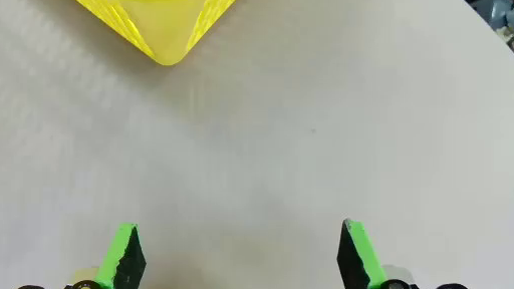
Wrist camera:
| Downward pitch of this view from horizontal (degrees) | 77 deg |
